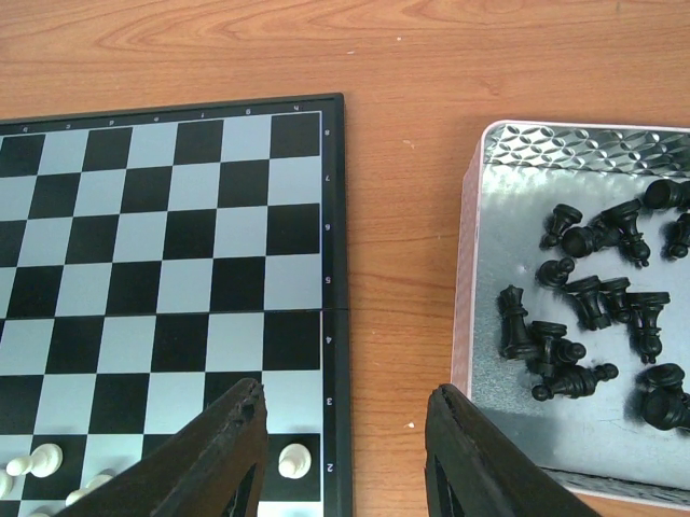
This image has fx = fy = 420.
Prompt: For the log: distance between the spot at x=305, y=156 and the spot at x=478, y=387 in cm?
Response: 16.8 cm

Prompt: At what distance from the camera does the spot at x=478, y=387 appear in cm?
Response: 22.8 cm

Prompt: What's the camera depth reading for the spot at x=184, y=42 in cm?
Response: 31.8 cm

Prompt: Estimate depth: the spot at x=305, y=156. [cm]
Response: 26.3 cm

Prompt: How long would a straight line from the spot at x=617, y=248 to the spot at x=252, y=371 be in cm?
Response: 21.8 cm

